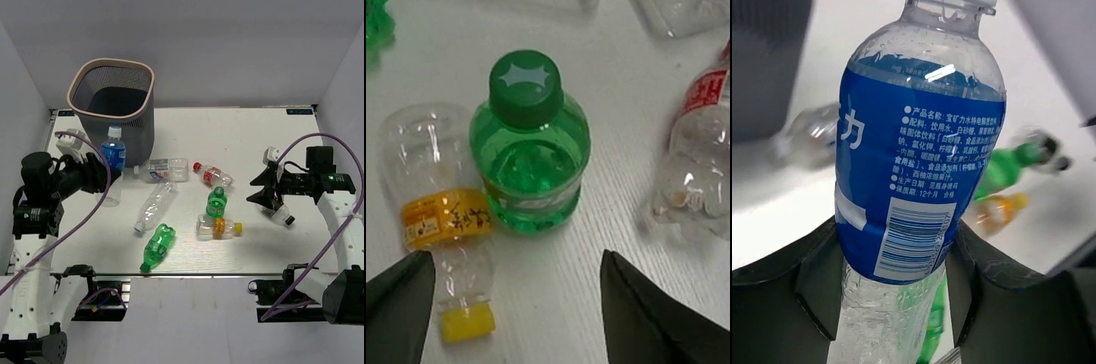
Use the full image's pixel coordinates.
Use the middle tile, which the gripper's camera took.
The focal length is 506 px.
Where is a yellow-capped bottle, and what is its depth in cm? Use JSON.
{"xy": [440, 220], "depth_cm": 29.4}
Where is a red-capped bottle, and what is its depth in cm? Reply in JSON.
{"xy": [709, 149], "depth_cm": 30.2}
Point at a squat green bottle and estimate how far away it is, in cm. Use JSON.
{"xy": [527, 144], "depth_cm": 23.1}
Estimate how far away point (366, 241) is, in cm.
34.9
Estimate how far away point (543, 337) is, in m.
0.329
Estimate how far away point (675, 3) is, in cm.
36.3
